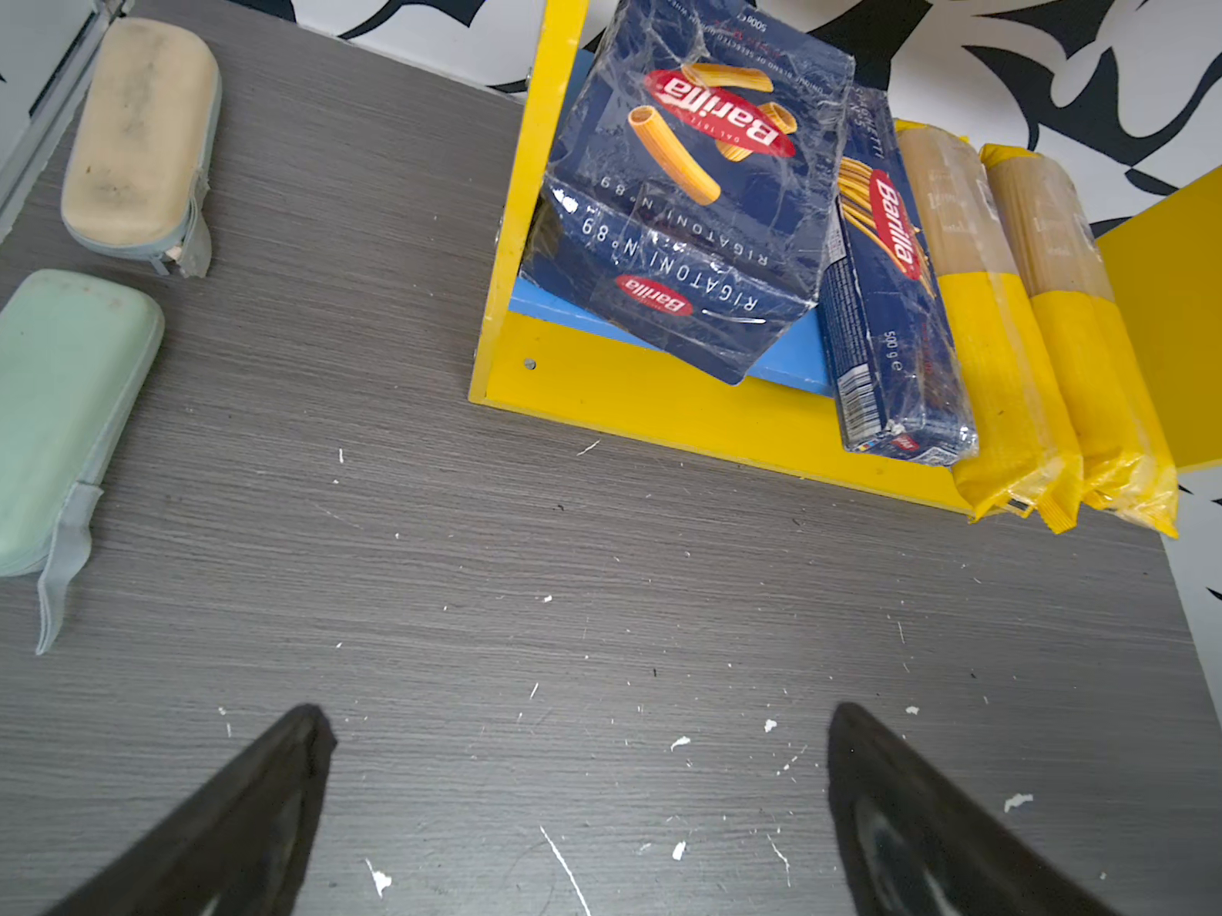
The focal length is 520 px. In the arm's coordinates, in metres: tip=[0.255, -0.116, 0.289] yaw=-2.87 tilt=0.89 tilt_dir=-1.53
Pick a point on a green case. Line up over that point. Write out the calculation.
Green case: at (15, 425)
Spot straight below the gripper: (453, 690)
Gap right in the picture ≈ -0.252 m
Gap up in the picture ≈ 0.130 m
Picture right, in the arm's axes = (cos(yaw), sin(yaw)) = (cos(-2.87), sin(-2.87)) = (-0.963, -0.268)
Picture up, in the arm's axes = (-sin(yaw), cos(yaw)) = (0.268, -0.963)
Move = gap right * picture right + gap up * picture up = -0.252 * (-0.963, -0.268) + 0.130 * (0.268, -0.963) = (0.278, -0.058) m
New position = tip + move = (0.255, -0.116) + (0.278, -0.058) = (0.533, -0.174) m
Distance to move = sqrt(0.278^2 + (-0.058)^2) = 0.284 m
Lined up already (within 0.02 m)? 0.284 >= 0.02, so no
